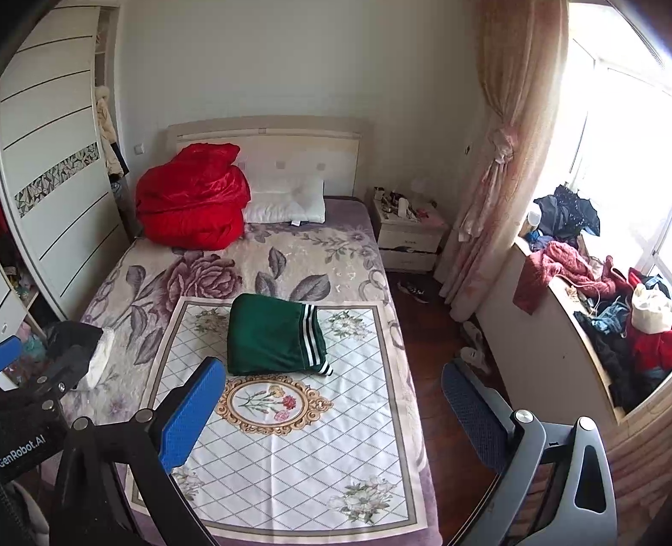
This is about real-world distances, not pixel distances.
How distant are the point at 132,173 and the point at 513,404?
3535 mm

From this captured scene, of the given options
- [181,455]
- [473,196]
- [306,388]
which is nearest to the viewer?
[181,455]

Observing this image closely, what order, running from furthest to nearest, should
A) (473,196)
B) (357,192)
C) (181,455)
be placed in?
(357,192), (473,196), (181,455)

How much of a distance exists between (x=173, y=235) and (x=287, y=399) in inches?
43.19

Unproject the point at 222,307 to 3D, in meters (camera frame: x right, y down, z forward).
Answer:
(-0.521, 0.156, 1.131)

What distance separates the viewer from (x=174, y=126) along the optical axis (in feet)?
5.173

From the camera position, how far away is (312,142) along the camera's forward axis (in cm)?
179.4

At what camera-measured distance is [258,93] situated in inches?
61.44

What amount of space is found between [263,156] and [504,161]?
5.429 ft

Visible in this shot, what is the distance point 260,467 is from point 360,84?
7.421 feet

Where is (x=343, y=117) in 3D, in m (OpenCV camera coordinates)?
(0.064, -1.179, 1.744)

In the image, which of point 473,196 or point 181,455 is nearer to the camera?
point 181,455

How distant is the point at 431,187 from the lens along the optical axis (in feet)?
7.125

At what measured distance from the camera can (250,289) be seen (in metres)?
1.246

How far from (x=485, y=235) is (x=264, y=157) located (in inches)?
65.45

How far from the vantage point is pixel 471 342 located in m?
1.653

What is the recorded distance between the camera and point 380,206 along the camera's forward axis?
2.035 metres

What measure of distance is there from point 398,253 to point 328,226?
0.670 metres

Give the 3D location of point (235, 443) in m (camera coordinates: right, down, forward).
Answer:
(-0.320, 0.547, 0.673)

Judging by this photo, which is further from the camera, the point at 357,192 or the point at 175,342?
the point at 357,192

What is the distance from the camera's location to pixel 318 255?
1.503m

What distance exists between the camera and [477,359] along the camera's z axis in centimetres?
153.2

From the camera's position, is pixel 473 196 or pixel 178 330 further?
pixel 473 196
